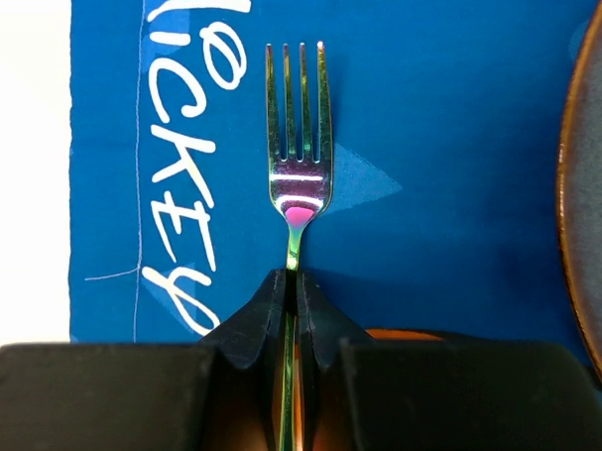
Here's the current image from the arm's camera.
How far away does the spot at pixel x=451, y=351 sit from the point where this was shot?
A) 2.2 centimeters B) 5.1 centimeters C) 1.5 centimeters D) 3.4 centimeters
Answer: D) 3.4 centimeters
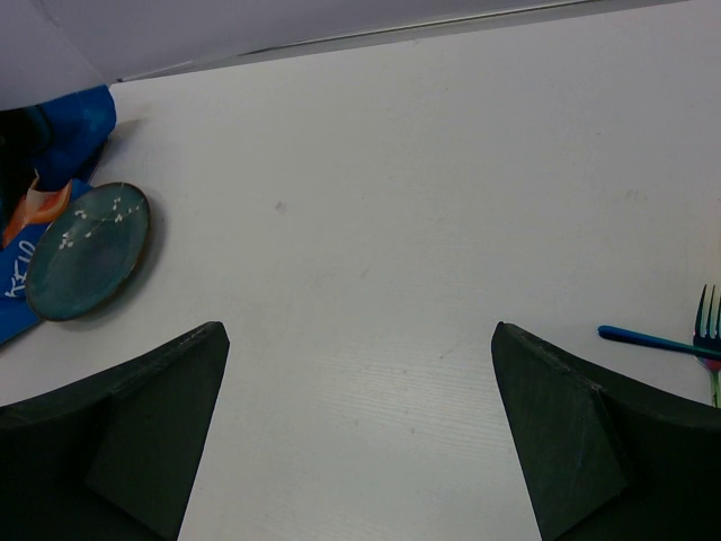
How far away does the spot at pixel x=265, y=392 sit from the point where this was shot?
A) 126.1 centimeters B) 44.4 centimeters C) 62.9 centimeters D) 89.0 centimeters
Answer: B) 44.4 centimeters
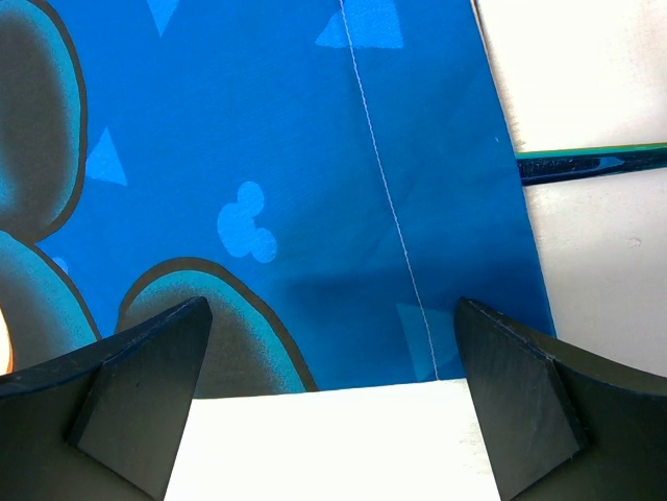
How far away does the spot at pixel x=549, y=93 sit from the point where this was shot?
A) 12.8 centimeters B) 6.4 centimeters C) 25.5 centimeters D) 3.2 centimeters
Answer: A) 12.8 centimeters
